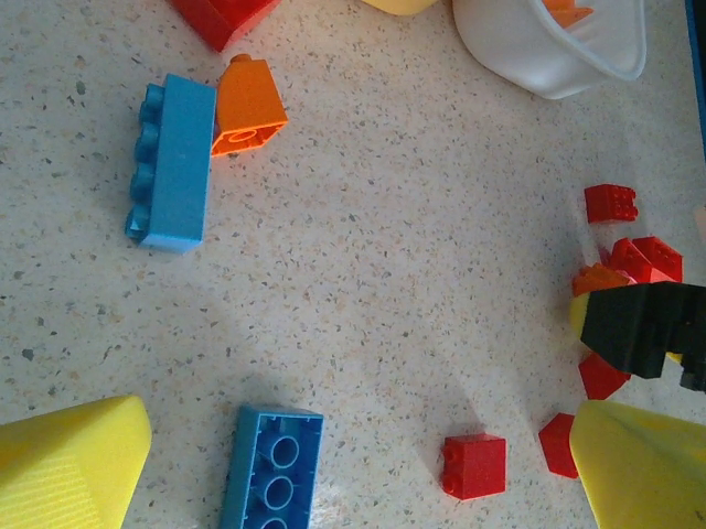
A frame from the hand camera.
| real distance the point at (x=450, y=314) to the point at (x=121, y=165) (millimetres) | 199 |
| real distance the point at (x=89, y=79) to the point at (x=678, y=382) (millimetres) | 566 |
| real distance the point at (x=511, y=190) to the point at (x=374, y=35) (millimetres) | 149 |
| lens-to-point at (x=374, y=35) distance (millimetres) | 264 |
